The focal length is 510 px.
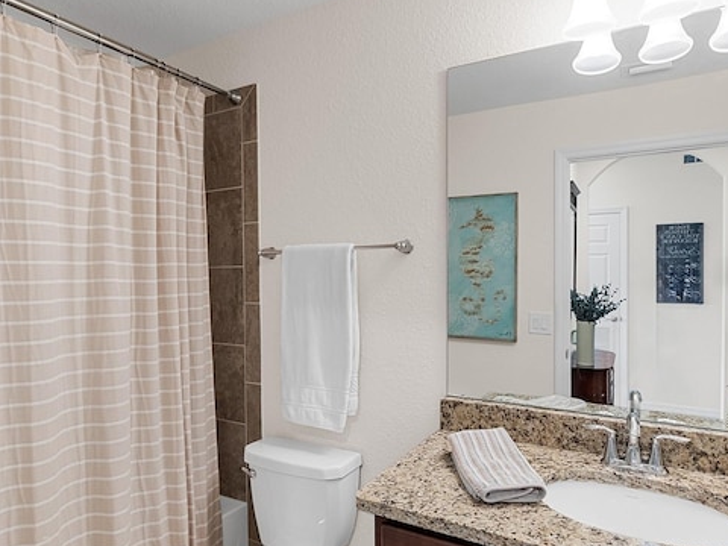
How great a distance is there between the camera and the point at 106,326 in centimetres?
157

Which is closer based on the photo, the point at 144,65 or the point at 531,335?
the point at 531,335

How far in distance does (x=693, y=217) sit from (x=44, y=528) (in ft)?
6.40

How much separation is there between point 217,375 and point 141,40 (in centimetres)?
147

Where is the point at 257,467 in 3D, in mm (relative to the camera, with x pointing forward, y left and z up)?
(1805, 382, -695)

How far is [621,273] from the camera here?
4.67ft

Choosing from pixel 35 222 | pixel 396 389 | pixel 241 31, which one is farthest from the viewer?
pixel 241 31

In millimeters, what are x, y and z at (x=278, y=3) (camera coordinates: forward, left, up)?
(1855, 315, 991)

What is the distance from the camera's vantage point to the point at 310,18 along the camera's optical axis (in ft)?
6.21

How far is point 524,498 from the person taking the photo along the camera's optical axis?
109 centimetres

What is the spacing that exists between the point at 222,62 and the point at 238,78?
125mm

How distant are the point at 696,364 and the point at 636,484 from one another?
37 centimetres

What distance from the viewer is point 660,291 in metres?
1.37

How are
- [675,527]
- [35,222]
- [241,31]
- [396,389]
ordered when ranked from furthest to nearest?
1. [241,31]
2. [396,389]
3. [35,222]
4. [675,527]

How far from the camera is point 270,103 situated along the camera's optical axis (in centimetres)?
200

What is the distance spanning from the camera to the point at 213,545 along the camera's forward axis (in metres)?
1.97

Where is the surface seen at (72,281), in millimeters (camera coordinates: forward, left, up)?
(1520, 881, -25)

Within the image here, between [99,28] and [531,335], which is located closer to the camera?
[531,335]

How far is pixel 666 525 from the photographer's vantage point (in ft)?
3.75

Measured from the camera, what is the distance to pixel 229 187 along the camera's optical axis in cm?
212

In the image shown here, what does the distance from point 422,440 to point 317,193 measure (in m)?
0.96

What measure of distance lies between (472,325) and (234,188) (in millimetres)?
1138

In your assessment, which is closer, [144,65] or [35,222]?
[35,222]
